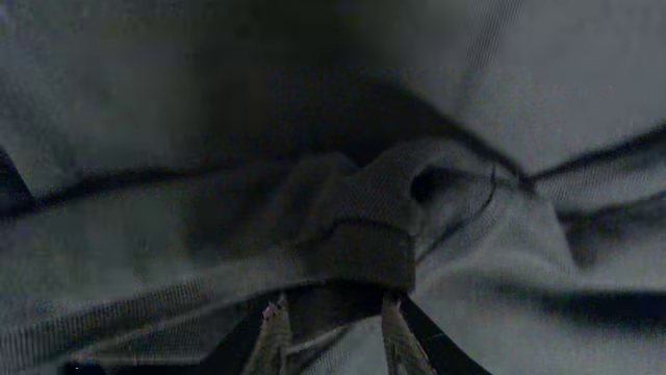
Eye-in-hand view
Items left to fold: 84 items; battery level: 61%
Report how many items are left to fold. There are 84 items left to fold.
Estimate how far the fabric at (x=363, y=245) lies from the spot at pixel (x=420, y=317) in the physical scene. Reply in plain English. Around 3.4 centimeters.
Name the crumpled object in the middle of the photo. Dark grey fabric
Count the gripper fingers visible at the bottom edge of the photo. There are two gripper fingers visible.
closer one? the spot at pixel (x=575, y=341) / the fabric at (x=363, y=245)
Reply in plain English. The fabric at (x=363, y=245) sits closer.
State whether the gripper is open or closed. The gripper is open.
